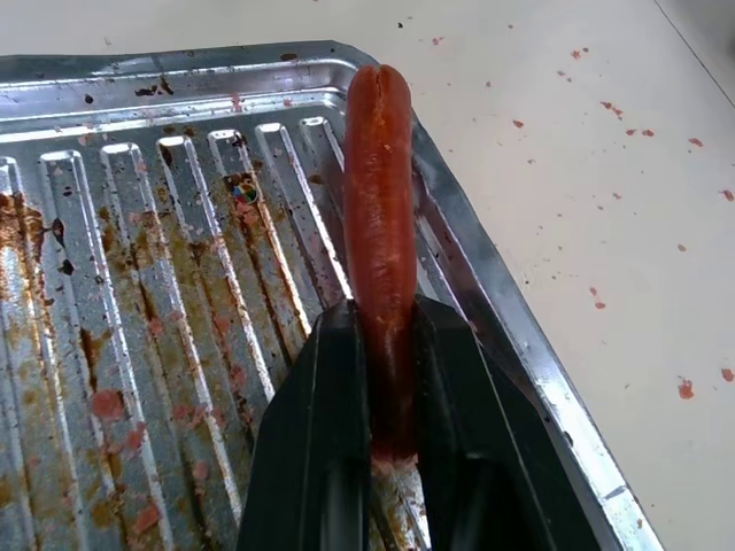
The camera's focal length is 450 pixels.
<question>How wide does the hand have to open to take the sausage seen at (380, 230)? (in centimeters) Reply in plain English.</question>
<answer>The real-world width of the sausage seen at (380, 230) is close to 1.5 cm.</answer>
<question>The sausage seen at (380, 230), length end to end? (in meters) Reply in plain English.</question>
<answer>The longest visible dimension of the sausage seen at (380, 230) is 0.090 m.</answer>
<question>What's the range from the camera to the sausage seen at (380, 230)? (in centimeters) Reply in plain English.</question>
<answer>Measured from the camera, the sausage seen at (380, 230) is 9.6 cm away.</answer>
